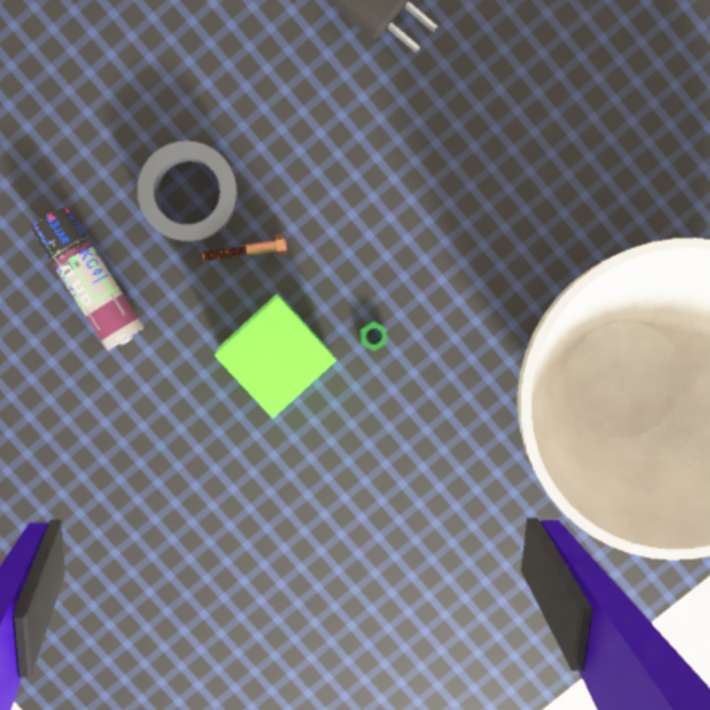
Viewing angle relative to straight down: 9°
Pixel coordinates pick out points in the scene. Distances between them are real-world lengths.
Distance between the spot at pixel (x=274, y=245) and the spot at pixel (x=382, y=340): 7.2 cm
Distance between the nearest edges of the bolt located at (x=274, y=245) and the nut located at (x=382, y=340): 5.3 cm
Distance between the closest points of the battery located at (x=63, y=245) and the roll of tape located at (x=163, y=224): 3.0 cm
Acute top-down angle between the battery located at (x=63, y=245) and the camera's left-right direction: 59°
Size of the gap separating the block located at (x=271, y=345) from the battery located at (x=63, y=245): 3.8 cm
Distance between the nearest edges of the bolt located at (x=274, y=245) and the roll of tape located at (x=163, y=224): 0.5 cm
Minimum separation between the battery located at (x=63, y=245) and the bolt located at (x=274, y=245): 4.2 cm
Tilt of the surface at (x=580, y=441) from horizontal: 49°
